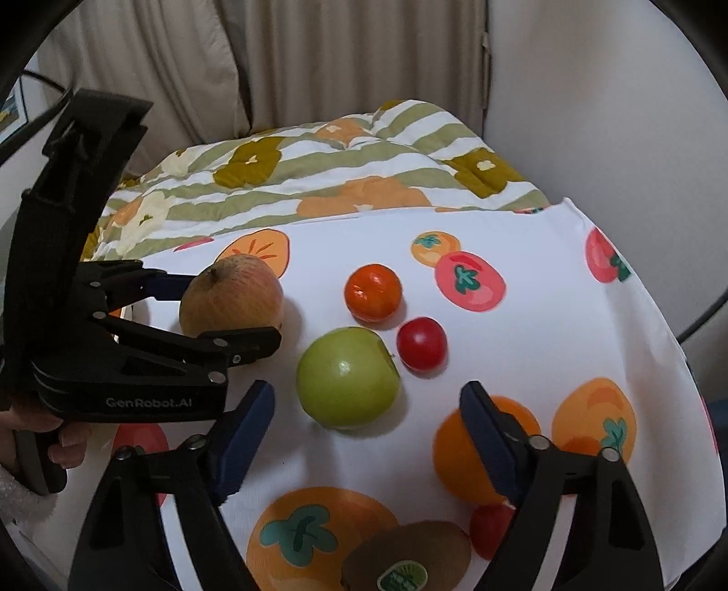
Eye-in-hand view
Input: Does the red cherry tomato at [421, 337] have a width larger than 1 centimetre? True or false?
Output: true
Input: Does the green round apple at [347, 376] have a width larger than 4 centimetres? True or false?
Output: true
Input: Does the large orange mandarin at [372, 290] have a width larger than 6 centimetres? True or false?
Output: false
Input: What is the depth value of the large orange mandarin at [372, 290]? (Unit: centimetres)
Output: about 17.5 centimetres
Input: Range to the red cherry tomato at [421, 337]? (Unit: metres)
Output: about 0.160 metres
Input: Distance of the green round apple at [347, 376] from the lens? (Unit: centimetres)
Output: about 12.6 centimetres
